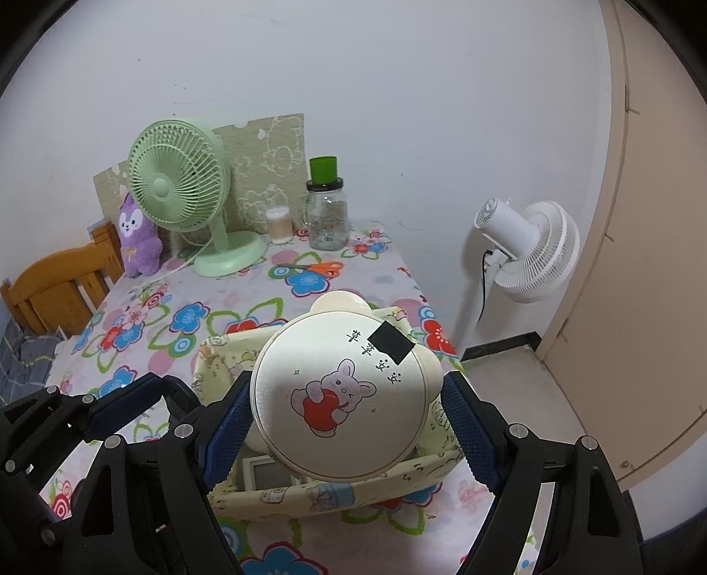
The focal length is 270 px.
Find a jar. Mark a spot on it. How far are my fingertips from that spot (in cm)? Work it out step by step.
Where the fingertips would meet: pixel (353, 378), depth ~ 12.9 cm
Jar: pixel (327, 224), depth ~ 51.2 cm
Ahead = object depth - fingertip depth = 51.2 - 12.9 = 38.3 cm
Right of the fingertips ~ -4.7 cm
Down from the fingertips ~ -18.9 cm
Straight-line distance = sqrt(ahead**2 + right**2 + down**2) = sqrt(38.3**2 + (-4.7)**2 + (-18.9)**2) = 43.0 cm
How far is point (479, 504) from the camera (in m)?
0.184
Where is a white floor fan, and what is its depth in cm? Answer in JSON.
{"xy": [536, 252], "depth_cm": 53.3}
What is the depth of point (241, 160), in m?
0.525
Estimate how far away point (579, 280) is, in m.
0.837
